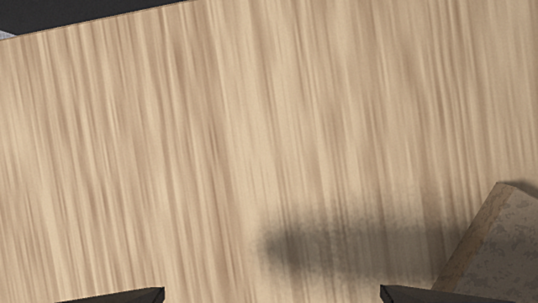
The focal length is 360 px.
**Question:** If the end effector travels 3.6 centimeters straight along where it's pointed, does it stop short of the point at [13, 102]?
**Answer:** yes

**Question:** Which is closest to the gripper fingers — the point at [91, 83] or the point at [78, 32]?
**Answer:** I'd say the point at [91, 83].

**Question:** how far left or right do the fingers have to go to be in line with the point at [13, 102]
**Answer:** 17.8 centimeters left.

